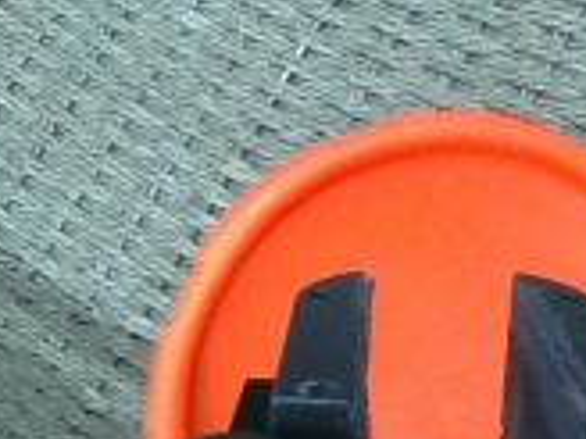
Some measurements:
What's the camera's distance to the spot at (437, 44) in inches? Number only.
10.1
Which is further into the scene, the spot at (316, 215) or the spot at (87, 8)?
spot at (87, 8)
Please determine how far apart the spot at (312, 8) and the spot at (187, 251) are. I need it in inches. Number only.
3.7
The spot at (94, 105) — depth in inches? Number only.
11.6
